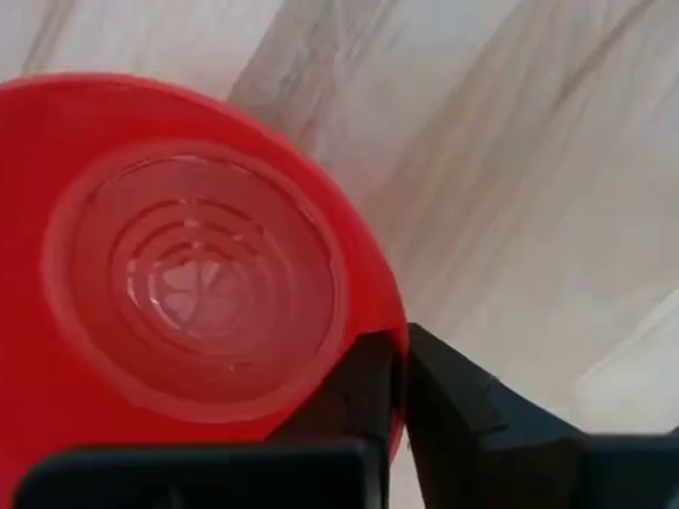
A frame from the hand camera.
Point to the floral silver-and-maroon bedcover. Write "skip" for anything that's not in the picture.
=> skip
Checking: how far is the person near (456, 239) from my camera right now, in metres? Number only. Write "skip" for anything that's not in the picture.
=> skip
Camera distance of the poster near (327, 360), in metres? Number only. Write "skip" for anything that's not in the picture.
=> skip
